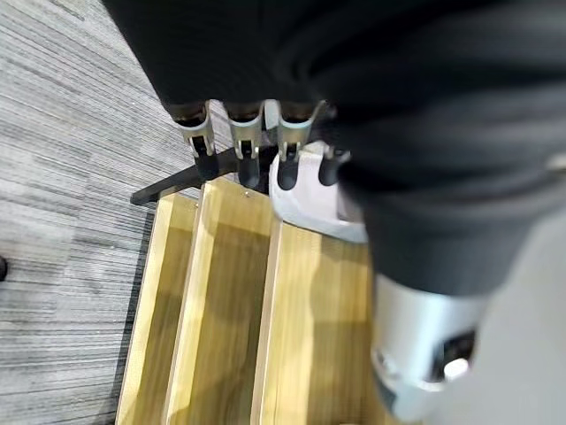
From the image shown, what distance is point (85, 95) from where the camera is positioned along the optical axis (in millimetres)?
577

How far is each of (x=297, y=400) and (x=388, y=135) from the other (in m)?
0.345

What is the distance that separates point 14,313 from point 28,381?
0.409 ft

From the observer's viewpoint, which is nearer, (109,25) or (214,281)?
(214,281)

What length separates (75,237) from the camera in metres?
0.552

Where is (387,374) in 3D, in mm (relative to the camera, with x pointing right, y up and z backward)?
(39, -58, -111)

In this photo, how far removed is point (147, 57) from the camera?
2.66 inches

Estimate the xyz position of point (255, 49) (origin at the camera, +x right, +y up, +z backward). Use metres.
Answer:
(-0.008, 0.041, -0.064)

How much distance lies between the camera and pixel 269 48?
63 mm

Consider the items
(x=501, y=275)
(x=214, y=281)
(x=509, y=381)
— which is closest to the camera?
(x=501, y=275)

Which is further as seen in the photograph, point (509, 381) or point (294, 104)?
point (509, 381)

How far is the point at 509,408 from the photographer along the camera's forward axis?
12.35 inches

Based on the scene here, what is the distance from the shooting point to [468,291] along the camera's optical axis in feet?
0.235

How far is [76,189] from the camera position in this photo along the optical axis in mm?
558

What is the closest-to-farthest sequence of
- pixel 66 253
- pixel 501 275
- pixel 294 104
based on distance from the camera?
pixel 501 275 → pixel 294 104 → pixel 66 253

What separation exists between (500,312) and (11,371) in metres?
0.774

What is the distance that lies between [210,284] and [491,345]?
38.8cm

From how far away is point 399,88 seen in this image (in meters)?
0.053

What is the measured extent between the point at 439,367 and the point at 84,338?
67.3cm

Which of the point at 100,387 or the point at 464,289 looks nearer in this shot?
the point at 464,289

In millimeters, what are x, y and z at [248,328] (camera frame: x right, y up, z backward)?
(-72, -172, -479)

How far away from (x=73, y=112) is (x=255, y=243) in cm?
46.6

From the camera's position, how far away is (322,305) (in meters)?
0.373
